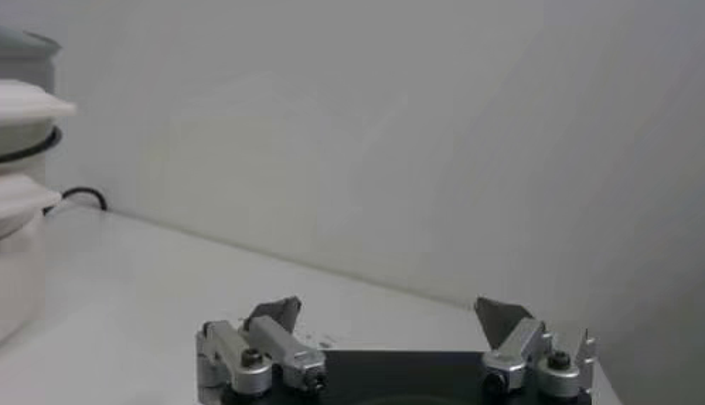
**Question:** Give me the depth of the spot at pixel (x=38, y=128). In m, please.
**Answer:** 0.336m

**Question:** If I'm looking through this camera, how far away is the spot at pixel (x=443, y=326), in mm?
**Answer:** 513mm

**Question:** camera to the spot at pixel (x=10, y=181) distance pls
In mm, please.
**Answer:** 299mm

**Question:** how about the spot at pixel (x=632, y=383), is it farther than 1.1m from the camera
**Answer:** no

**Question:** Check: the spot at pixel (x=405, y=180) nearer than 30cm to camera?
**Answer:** no

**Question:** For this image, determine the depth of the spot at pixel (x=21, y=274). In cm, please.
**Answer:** 35.2cm

